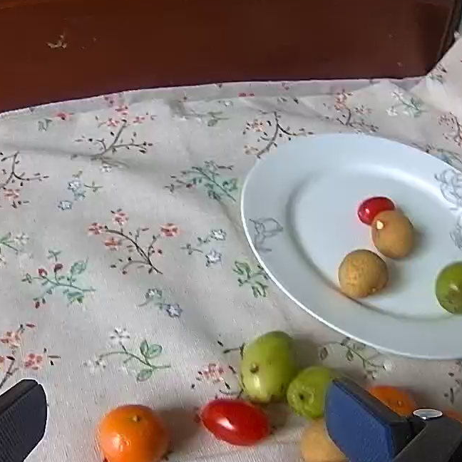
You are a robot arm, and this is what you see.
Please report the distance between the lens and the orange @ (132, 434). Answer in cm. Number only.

21.2

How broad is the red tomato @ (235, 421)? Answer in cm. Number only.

2.0

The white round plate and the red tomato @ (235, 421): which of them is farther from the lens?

white round plate

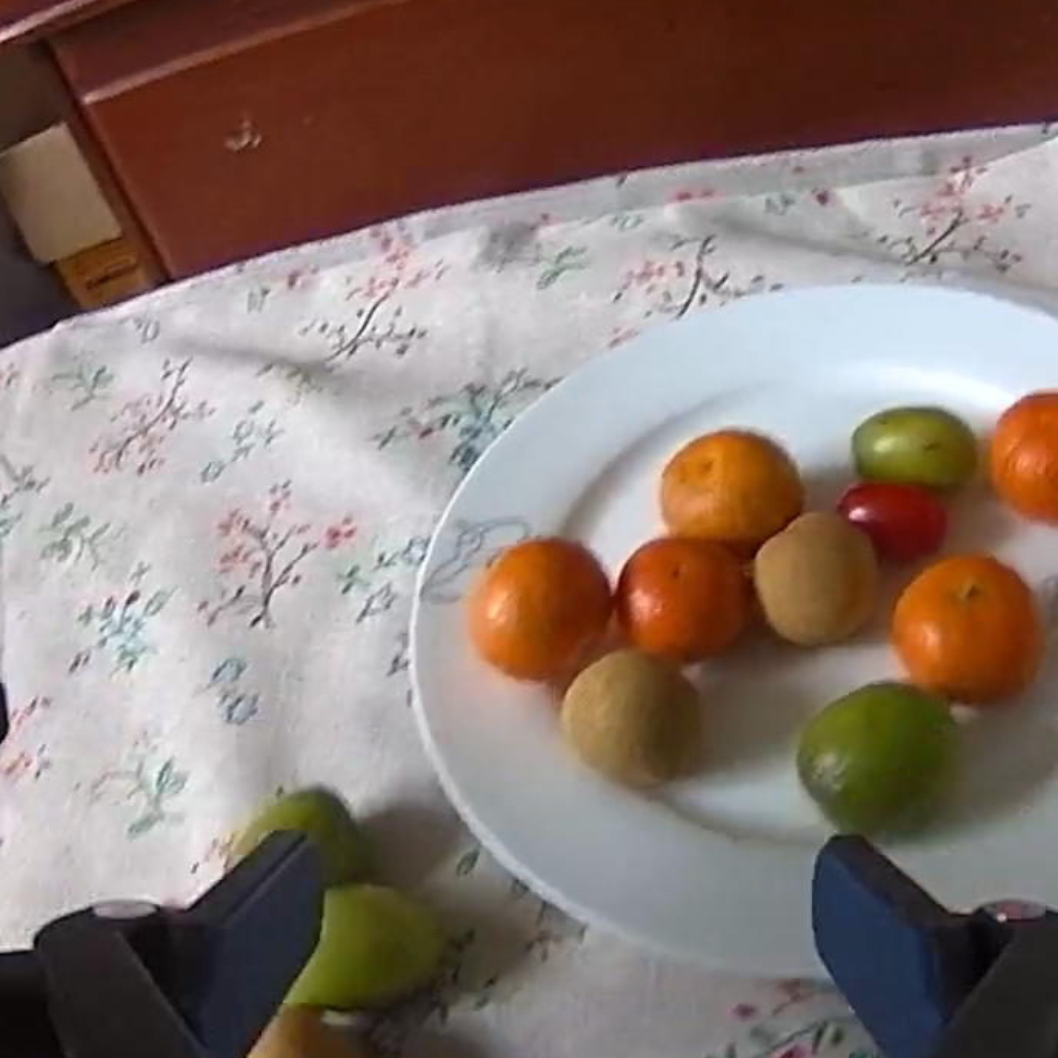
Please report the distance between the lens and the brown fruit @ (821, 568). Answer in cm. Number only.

24.5

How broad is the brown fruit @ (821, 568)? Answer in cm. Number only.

2.7

